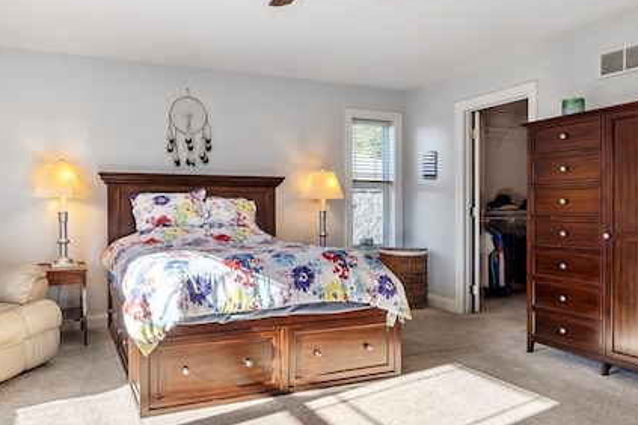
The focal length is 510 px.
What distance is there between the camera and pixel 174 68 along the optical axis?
15.5ft

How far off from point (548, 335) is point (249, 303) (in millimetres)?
2223

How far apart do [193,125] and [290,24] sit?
157 centimetres

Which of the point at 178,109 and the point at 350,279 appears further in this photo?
the point at 178,109

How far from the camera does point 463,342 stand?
406 cm

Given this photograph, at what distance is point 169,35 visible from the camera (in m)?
3.89

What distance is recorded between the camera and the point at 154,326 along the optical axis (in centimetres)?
245

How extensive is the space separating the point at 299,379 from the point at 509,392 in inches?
47.1

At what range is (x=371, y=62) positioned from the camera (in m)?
4.79

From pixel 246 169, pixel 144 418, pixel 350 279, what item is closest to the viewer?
pixel 144 418

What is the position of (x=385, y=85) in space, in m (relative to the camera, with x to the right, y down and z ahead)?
(0.72, -1.40, 5.66)

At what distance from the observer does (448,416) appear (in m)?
2.61

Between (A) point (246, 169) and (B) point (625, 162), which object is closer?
(B) point (625, 162)

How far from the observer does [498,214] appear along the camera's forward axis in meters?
6.25

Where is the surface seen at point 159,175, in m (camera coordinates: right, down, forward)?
(-1.46, -0.34, 4.53)

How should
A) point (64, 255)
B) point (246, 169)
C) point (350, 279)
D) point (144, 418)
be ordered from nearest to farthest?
1. point (144, 418)
2. point (350, 279)
3. point (64, 255)
4. point (246, 169)

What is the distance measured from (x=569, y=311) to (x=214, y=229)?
8.88 ft

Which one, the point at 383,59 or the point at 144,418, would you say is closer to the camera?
the point at 144,418

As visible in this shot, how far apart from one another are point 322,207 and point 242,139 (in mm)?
1091

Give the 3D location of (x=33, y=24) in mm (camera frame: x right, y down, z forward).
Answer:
(-2084, -1371, 3583)

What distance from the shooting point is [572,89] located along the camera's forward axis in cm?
409

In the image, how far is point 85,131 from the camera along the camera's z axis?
436 cm

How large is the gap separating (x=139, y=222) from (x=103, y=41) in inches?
59.0
